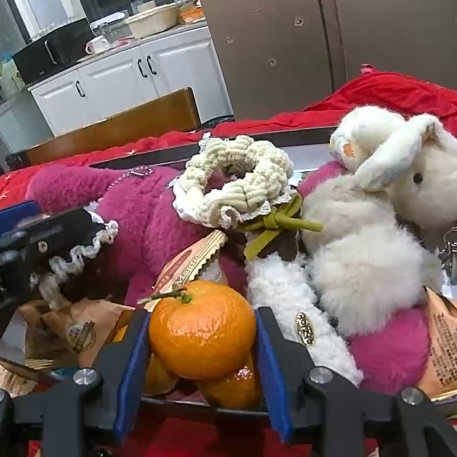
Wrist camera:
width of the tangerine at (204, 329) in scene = 4 cm
